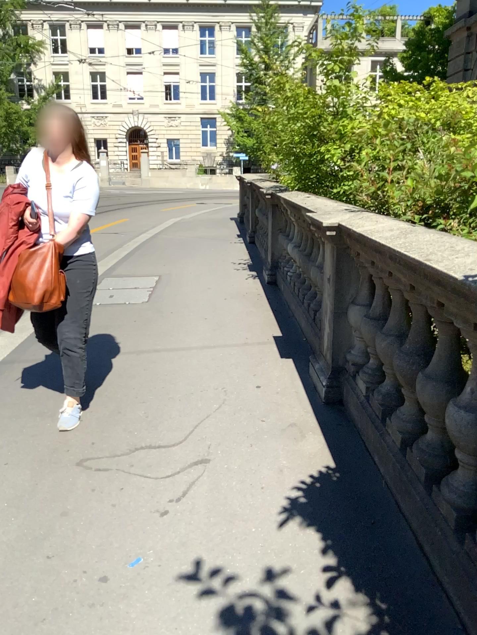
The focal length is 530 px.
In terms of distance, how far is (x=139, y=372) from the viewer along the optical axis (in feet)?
11.8

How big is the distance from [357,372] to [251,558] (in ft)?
4.25

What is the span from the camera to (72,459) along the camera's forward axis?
100 inches

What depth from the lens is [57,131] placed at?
2715 mm

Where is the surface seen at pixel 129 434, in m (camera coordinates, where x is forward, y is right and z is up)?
(2.77, -0.58, -0.62)

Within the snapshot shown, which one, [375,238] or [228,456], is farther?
[228,456]

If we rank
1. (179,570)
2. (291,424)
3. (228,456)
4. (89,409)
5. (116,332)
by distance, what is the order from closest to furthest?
1. (179,570)
2. (228,456)
3. (291,424)
4. (89,409)
5. (116,332)

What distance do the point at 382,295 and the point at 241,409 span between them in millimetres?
1031

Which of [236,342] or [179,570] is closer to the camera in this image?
[179,570]

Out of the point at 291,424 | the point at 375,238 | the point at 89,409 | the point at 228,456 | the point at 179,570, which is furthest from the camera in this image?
the point at 89,409

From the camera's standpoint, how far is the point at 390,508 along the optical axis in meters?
2.12

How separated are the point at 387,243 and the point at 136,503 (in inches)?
57.8

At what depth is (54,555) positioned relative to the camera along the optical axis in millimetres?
1921

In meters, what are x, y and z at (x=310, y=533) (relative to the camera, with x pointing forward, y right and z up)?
(1.99, 0.27, -0.82)

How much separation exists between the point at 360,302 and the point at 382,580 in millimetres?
1485

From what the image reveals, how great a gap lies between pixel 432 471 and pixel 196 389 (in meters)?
1.68

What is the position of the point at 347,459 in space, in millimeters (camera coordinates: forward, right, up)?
(2482, 510, -675)

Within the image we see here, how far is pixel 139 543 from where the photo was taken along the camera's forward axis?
1.97m

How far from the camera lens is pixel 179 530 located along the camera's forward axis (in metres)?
2.03

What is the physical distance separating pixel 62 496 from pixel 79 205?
1458mm

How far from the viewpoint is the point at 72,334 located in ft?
9.35

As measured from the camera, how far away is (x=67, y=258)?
2.81m
